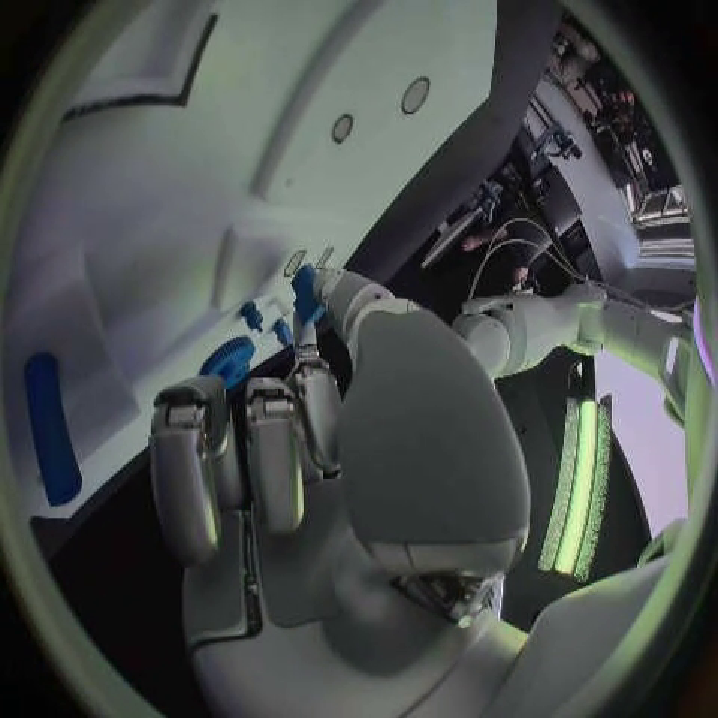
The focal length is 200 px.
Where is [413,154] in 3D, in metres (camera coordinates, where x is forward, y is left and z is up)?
(0.127, -0.049, 0.133)

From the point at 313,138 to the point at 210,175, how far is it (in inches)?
1.72

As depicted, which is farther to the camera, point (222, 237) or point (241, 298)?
point (241, 298)

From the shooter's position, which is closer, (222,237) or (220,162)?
(220,162)

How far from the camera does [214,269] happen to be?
0.090 meters

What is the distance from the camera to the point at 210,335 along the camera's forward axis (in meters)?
0.131

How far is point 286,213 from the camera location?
9.7 centimetres

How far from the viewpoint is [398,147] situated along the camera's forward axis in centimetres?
10.7

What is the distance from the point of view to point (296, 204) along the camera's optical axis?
9.4 centimetres

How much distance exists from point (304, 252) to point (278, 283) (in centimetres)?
2.7

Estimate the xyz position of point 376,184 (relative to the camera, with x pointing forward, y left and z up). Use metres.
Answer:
(0.132, -0.017, 0.108)

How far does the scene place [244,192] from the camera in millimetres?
70

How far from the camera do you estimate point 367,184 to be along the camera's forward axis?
12.5cm

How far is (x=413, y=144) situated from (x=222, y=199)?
13.5 cm

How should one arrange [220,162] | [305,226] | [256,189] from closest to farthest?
[220,162], [256,189], [305,226]

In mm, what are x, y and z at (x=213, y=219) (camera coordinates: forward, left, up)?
(68, 62, 50)

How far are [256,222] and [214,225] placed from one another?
0.072 feet

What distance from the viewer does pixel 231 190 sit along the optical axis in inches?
2.53

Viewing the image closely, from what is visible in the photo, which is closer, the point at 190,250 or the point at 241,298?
the point at 190,250

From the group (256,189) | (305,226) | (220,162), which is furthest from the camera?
(305,226)

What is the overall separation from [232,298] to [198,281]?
2.7cm

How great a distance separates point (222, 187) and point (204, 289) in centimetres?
5.2

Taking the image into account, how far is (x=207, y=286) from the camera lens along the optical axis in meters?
0.094
